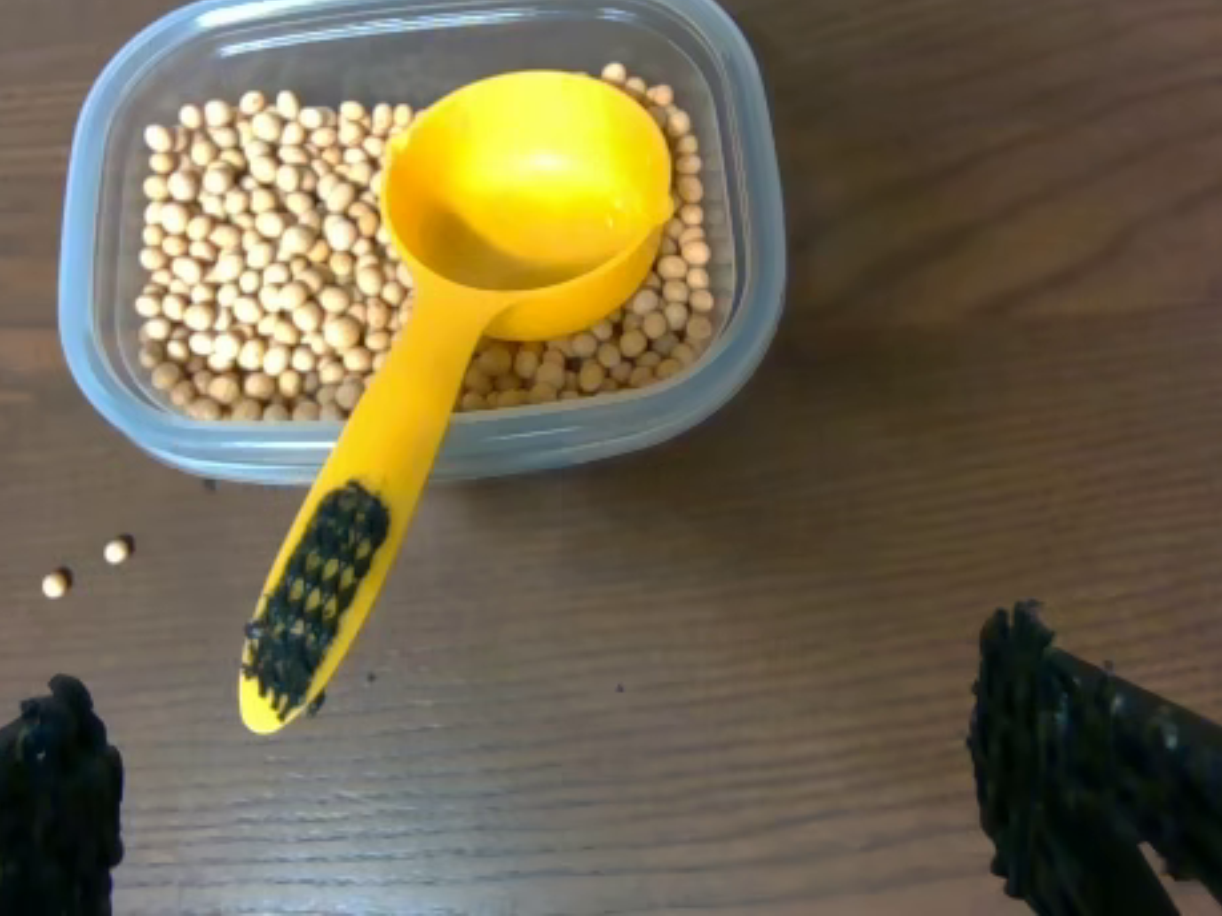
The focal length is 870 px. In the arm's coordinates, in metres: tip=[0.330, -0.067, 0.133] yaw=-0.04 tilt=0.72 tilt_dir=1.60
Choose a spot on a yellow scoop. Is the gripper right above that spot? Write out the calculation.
Yellow scoop: pixel (464, 304)
Going straight down, the gripper lands at: (544, 715)
Gap right in the image ≈ -0.014 m
Gap up in the image ≈ 0.084 m
Image right, in the arm's axes = (cos(yaw), sin(yaw)) = (cos(-0.04), sin(-0.04)) = (0.999, -0.040)
Image up, in the arm's axes = (-sin(yaw), cos(yaw)) = (0.040, 0.999)
Move = gap right × image right + gap up × image up = -0.014 × (0.999, -0.040) + 0.084 × (0.040, 0.999) = (-0.011, 0.084) m
Target = tip + move = (0.330, -0.067) + (-0.011, 0.084) = (0.319, 0.017) m
Length of the move = √((-0.011)² + 0.084²) = 0.085 m
Lined up (within 0.02 m)? 0.085 ≥ 0.02, so no
